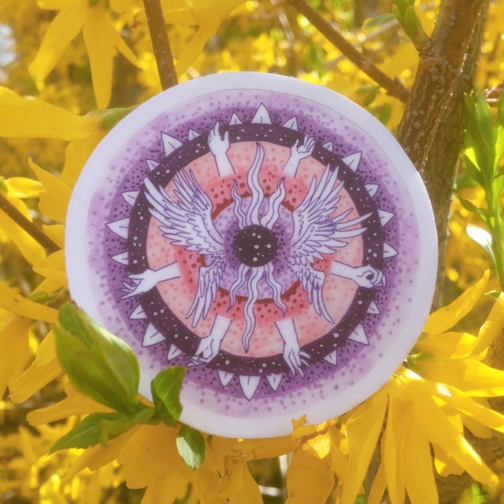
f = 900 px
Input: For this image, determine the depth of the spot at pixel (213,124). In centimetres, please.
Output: 19.8
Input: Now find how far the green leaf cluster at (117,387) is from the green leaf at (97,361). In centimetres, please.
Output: 0.6
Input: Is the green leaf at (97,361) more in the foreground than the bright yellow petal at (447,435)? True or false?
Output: True.
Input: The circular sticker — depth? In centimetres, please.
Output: 19.1
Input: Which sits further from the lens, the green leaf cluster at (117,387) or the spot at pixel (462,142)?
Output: spot at pixel (462,142)
